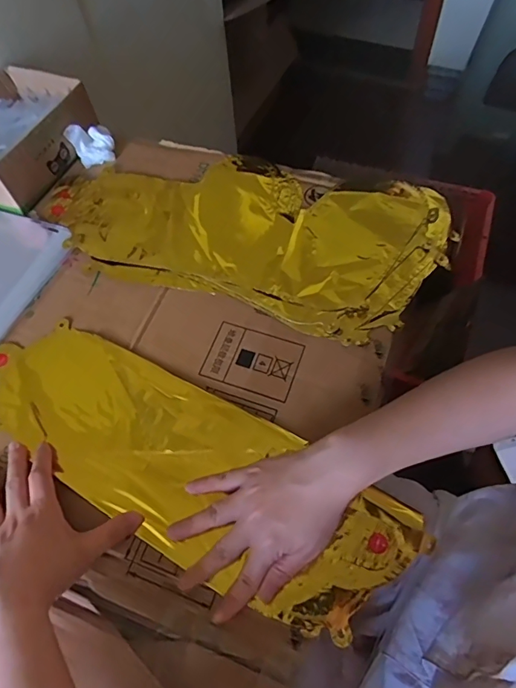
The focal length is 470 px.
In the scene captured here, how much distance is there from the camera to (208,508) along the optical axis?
38.6 cm

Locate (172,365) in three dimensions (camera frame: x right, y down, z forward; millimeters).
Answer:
(-86, 22, 469)

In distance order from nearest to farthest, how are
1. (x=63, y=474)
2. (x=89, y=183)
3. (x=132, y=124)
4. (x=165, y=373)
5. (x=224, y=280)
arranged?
(x=63, y=474)
(x=165, y=373)
(x=224, y=280)
(x=89, y=183)
(x=132, y=124)

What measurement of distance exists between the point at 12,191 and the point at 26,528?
1.291 ft

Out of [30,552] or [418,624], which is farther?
[418,624]

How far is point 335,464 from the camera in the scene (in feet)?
1.197

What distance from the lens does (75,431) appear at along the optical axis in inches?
17.27

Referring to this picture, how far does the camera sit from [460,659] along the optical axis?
1.194 ft

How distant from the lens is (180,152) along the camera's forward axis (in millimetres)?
630

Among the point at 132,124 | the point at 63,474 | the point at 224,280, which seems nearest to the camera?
the point at 63,474

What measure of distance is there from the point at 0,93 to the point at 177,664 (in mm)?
714

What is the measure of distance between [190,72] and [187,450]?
4.093 feet

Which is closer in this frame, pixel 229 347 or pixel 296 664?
pixel 296 664

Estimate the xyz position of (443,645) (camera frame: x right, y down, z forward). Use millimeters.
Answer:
(153, 249, 384)

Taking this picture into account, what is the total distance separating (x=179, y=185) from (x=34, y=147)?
18.1 centimetres

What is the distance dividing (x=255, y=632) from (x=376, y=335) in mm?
286

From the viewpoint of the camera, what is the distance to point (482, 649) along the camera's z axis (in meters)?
0.343

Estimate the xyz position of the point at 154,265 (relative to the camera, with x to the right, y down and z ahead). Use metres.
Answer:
(-0.117, -0.090, 0.530)

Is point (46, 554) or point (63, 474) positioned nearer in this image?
point (46, 554)

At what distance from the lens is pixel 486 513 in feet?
1.643

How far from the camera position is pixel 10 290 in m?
0.724

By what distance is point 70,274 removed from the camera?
53.5cm

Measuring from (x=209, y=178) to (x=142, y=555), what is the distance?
0.443 meters
